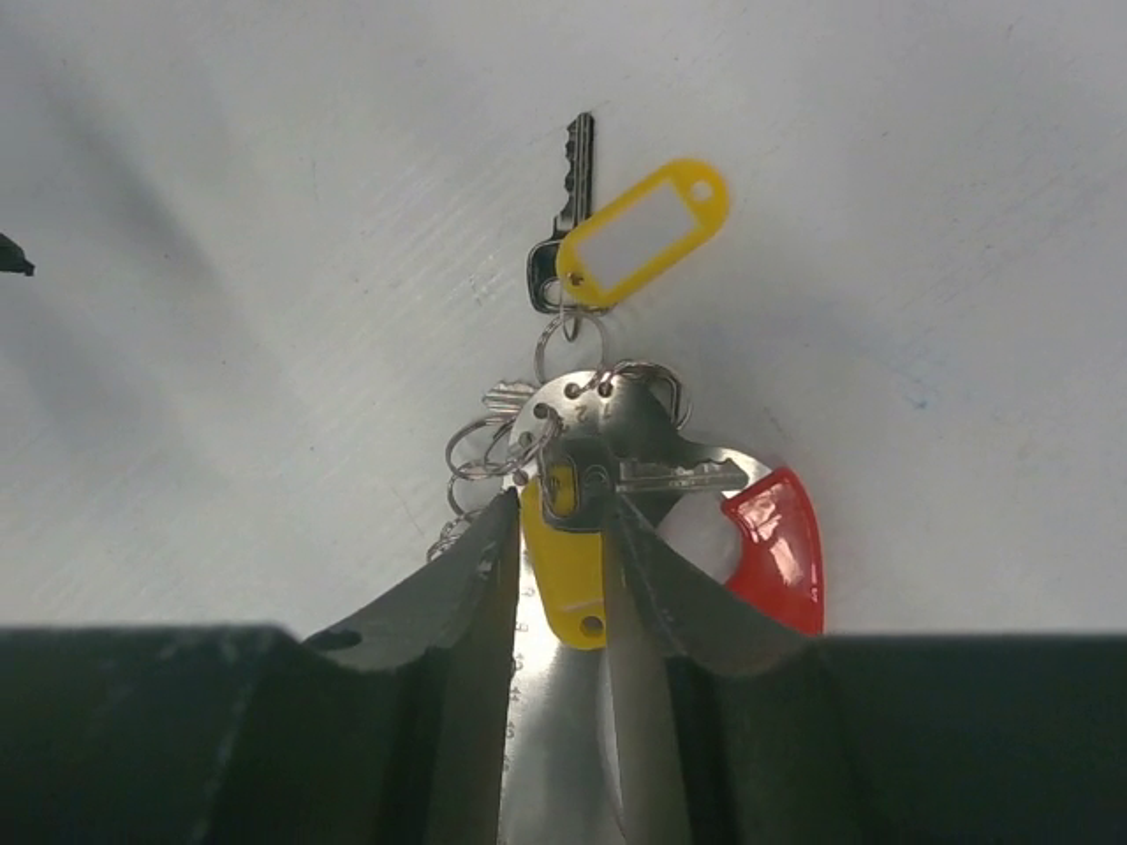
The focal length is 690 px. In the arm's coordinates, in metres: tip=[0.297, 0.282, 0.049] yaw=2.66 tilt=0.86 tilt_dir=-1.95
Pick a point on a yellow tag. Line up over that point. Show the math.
Yellow tag: at (675, 210)
Spot straight below the gripper: (573, 497)
Offset right in the picture: about 0.026 m
Offset up in the picture: about 0.075 m
Picture right, in the arm's axes = (cos(yaw), sin(yaw)) = (cos(2.66), sin(2.66)) = (-0.886, 0.463)
Picture up, in the arm's axes = (-sin(yaw), cos(yaw)) = (-0.463, -0.886)
Move = offset right * picture right + offset up * picture up = 0.026 * (-0.886, 0.463) + 0.075 * (-0.463, -0.886) = (-0.058, -0.054) m
Target = tip + move = (0.297, 0.282) + (-0.058, -0.054) = (0.239, 0.228) m
Length of the move = sqrt((-0.058)^2 + (-0.054)^2) = 0.079 m
Lined up to begin with (within 0.02 m)? 0.079 >= 0.02, so no
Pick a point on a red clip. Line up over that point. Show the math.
Red clip: at (777, 580)
Spot straight below the gripper: (573, 497)
Offset right in the picture: about 0.053 m
Offset up in the picture: about -0.022 m
Picture right, in the arm's axes = (cos(yaw), sin(yaw)) = (cos(2.66), sin(2.66)) = (-0.886, 0.463)
Picture up, in the arm's axes = (-sin(yaw), cos(yaw)) = (-0.463, -0.886)
Move = offset right * picture right + offset up * picture up = 0.053 * (-0.886, 0.463) + (-0.022) * (-0.463, -0.886) = (-0.037, 0.044) m
Target = tip + move = (0.297, 0.282) + (-0.037, 0.044) = (0.260, 0.326) m
Length of the move = sqrt((-0.037)^2 + 0.044^2) = 0.057 m
Lined up to begin with (within 0.02 m)? 0.057 >= 0.02, so no
